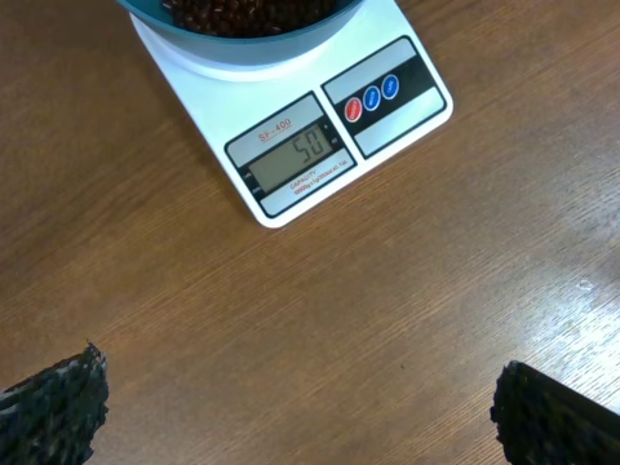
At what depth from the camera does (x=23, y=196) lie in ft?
0.91

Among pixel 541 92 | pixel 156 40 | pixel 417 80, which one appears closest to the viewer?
pixel 156 40

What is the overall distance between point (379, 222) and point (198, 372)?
0.16 meters

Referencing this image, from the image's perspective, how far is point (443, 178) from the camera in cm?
29.2

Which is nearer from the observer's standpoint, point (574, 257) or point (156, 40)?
point (156, 40)

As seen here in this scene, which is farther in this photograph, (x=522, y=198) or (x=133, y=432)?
(x=522, y=198)

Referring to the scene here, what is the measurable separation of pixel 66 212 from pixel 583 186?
0.36 metres

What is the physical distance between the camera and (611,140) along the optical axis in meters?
0.30

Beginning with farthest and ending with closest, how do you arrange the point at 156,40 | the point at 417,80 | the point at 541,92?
the point at 541,92 > the point at 417,80 > the point at 156,40

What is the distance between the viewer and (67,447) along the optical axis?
0.08 metres

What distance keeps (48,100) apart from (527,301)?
0.36 m

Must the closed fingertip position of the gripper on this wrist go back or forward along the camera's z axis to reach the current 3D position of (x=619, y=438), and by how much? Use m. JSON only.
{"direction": "back", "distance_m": 0.031}

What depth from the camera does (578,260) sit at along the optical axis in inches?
11.59

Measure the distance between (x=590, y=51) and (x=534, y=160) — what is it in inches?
3.70

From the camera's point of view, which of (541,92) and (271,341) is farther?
(541,92)

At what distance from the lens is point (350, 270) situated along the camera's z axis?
0.28 metres

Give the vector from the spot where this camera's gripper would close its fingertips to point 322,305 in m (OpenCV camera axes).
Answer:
(0.010, 0.015, 0.188)

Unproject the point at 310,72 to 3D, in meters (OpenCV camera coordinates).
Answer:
(0.000, -0.102, 0.268)

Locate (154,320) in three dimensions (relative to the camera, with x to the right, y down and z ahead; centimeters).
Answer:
(-10.3, 5.9, 27.6)

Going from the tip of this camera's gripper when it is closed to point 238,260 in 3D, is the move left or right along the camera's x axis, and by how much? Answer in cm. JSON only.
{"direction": "left", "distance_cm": 4.7}

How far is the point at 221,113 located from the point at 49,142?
0.398 ft

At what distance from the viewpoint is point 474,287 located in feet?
0.95

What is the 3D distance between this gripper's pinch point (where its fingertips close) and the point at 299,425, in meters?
0.20

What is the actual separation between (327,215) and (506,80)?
162mm

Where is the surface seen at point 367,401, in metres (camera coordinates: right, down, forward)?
(0.039, 0.113, 0.281)

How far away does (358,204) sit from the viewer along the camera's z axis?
0.945 ft

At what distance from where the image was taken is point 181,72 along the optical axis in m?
0.26
